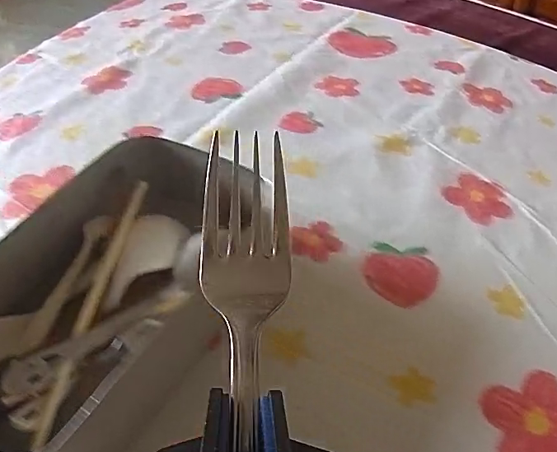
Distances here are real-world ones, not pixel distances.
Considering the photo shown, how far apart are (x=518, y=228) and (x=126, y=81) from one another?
1.312ft

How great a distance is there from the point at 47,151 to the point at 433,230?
0.328m

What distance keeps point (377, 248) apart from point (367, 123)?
150 mm

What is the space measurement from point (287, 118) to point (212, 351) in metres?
0.239

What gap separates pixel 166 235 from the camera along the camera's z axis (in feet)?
1.023

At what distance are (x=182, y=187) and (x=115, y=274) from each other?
0.082 meters

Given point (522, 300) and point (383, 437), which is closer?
point (383, 437)

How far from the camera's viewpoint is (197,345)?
0.863 feet

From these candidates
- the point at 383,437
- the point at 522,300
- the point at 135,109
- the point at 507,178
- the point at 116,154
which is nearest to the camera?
the point at 383,437

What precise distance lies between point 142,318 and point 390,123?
278 millimetres

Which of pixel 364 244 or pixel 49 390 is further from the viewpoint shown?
pixel 364 244

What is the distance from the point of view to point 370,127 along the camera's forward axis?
43.3 cm

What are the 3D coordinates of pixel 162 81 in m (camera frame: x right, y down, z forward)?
(-0.116, -0.149, 0.496)

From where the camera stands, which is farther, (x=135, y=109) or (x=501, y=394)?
(x=135, y=109)

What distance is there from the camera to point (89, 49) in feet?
1.880

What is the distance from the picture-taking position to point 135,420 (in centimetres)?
22.9

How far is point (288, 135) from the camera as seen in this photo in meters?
0.424

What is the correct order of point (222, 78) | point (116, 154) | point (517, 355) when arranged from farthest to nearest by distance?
point (222, 78)
point (116, 154)
point (517, 355)

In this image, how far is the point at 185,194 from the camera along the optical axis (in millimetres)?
344

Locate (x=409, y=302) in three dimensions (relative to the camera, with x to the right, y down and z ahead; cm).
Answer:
(8.0, 4.5, 29.9)

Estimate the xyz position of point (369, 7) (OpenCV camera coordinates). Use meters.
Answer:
(0.189, -0.448, 0.960)

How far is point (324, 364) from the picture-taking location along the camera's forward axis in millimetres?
269

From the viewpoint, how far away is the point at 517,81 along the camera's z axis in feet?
1.702
